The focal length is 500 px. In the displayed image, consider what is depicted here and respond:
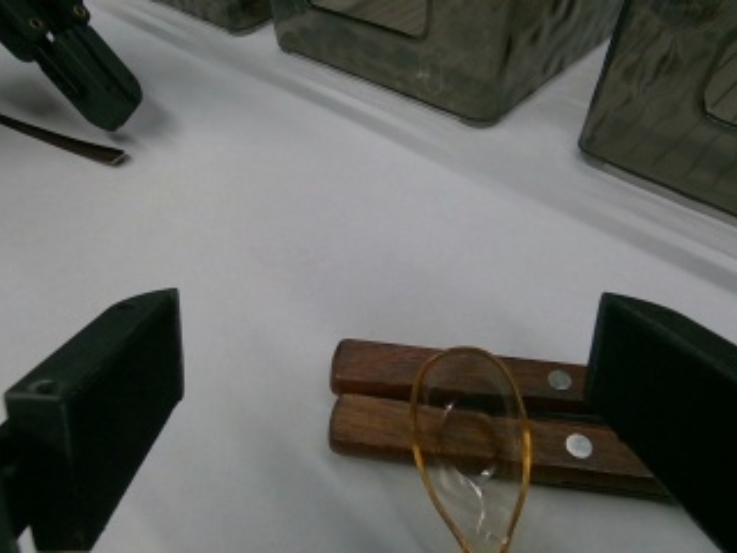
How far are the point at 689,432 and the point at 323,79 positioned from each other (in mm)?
242

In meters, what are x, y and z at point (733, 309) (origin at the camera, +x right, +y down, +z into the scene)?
(0.110, 0.010, 0.158)

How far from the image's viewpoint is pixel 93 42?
0.22 metres

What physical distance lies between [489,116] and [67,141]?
8.24 inches

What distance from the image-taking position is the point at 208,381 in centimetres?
15.3

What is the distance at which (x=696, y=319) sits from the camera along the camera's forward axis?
0.515 ft

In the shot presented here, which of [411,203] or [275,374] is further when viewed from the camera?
[411,203]

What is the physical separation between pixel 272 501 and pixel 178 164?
0.16 m

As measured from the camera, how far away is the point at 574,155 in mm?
211

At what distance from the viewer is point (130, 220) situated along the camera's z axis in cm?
20.5

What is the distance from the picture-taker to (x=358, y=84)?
261 millimetres

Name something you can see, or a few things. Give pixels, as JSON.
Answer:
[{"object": "amber see-through spoon", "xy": [468, 450]}]

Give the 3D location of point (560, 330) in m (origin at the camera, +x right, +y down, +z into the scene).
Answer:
(0.058, 0.017, 0.157)

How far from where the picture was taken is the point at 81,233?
0.663 ft

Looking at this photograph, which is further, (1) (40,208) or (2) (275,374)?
(1) (40,208)

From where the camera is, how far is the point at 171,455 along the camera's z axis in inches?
5.43

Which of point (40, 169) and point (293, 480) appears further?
point (40, 169)
